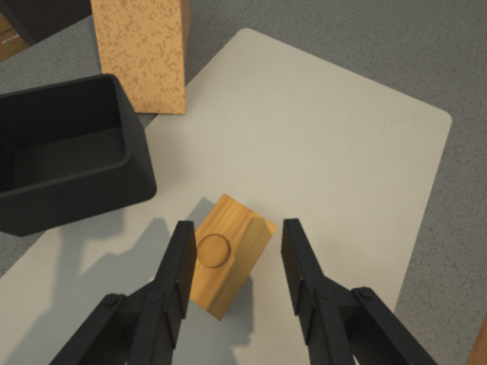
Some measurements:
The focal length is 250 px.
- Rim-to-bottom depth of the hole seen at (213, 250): 0.005 m
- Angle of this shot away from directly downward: 25°
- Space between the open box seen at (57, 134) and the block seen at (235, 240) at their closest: 0.060 m
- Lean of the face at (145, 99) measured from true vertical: 44°
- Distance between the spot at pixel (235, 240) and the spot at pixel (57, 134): 0.195 m
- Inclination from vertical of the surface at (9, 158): 1°
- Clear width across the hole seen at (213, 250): 0.022 m
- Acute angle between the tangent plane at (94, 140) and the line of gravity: 90°
